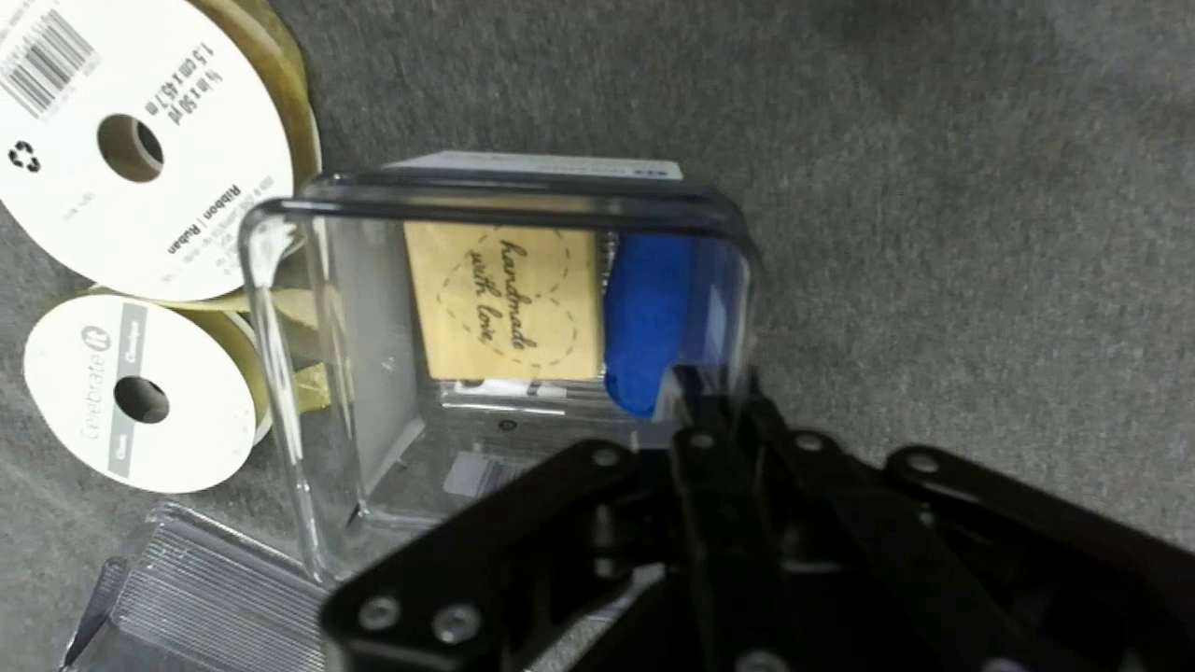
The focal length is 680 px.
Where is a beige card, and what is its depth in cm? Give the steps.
Position in the image: (508, 297)
Edge pixels: (417, 300), (600, 301)
Size in pixels = √((600 − 417)² + (301 − 300)²) = 183 px
Real size ≈ 4.9 cm
Depth = focal length × real size ÷ size in pixels = 680 × 4.9 ÷ 183 = 18.2 cm
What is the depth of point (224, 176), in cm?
21.5
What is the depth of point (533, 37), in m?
0.205
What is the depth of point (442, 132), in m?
0.219
